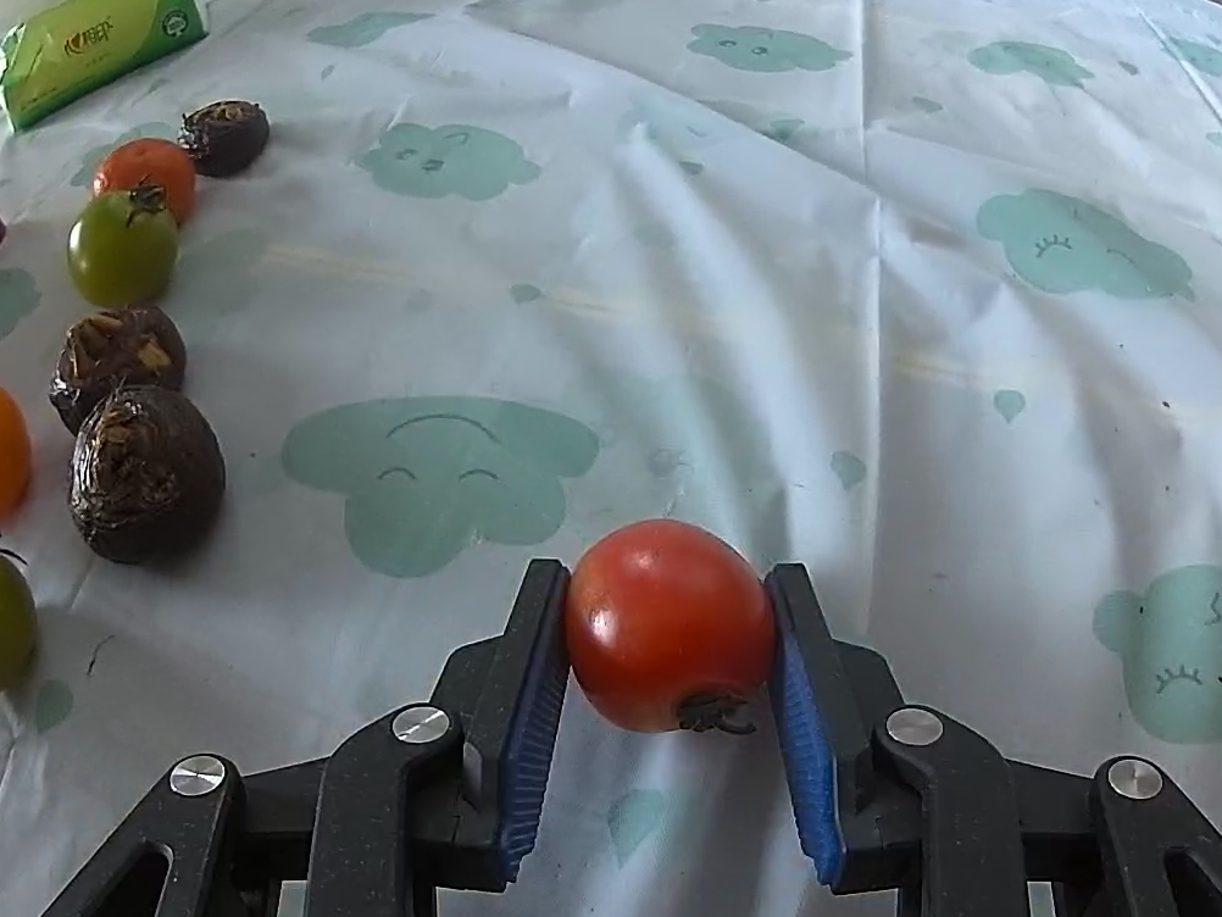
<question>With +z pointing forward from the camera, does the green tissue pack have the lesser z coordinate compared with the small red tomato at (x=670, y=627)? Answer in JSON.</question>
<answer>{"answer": "no"}</answer>
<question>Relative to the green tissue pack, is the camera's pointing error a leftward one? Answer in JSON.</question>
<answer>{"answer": "no"}</answer>
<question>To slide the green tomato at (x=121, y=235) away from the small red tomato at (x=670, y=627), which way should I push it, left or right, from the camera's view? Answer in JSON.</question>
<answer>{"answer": "left"}</answer>
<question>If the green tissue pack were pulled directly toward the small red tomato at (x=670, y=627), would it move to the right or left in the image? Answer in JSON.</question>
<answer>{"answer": "right"}</answer>
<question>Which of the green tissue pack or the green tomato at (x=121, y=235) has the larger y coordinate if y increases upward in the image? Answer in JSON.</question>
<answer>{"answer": "the green tissue pack"}</answer>
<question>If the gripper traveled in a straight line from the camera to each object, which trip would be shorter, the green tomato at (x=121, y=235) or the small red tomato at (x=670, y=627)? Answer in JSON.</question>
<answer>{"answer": "the small red tomato"}</answer>
